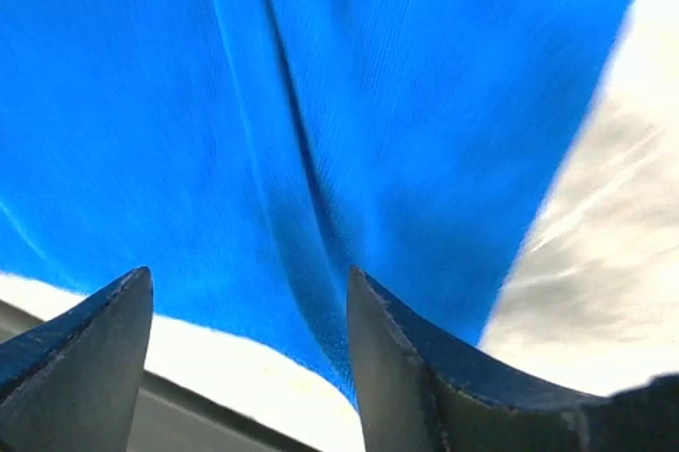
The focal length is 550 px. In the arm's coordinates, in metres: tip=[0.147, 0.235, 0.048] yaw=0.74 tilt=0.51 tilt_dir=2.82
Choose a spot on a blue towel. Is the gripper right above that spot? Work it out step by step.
Blue towel: at (247, 89)
Spot straight below the gripper: (285, 218)
Offset right in the image ≈ -0.013 m
Offset up in the image ≈ 0.043 m
Image right, in the arm's axes = (cos(yaw), sin(yaw)) = (cos(0.74), sin(0.74)) = (0.738, 0.674)
Image up, in the arm's axes = (-sin(yaw), cos(yaw)) = (-0.674, 0.738)
Move = offset right × image right + offset up × image up = -0.013 × (0.738, 0.674) + 0.043 × (-0.674, 0.738) = (-0.039, 0.023) m
Goal = tip + move = (0.147, 0.235) + (-0.039, 0.023) = (0.108, 0.258) m
Length of the move = √((-0.039)² + 0.023²) = 0.045 m
Lined up (within 0.02 m)? 0.045 ≥ 0.02, so no
